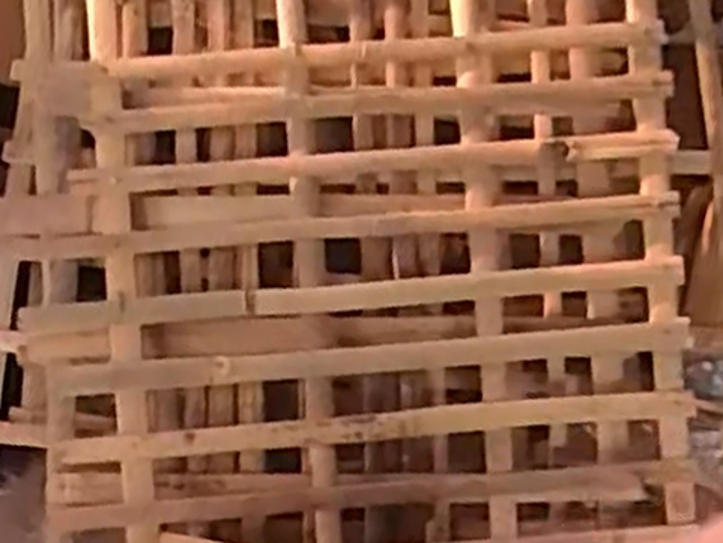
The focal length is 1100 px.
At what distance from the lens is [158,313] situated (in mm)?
836

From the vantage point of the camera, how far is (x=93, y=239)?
2.812 feet

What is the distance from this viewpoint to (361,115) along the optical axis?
0.896 meters

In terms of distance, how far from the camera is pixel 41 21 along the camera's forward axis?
927 millimetres

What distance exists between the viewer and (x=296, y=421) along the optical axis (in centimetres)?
81.9

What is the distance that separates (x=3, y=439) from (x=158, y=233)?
0.229 metres

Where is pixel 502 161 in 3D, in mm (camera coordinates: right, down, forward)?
(111, -85, 890)

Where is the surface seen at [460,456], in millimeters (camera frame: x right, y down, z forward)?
(77, 145, 850)

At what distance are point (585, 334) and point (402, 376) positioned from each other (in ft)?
0.482

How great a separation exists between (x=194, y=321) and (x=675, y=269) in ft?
1.232

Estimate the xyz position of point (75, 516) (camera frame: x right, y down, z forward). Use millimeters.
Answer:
(-219, 187, 818)

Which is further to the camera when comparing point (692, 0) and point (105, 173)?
point (692, 0)

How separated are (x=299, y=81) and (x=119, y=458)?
0.333 metres

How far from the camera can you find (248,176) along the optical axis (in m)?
0.875

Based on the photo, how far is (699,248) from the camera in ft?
3.563

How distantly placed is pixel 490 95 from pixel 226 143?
0.699 feet

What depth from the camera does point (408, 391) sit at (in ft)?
2.883

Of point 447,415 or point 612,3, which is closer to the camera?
point 447,415

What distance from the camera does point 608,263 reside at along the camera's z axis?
0.853 meters

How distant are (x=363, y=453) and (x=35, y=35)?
441mm
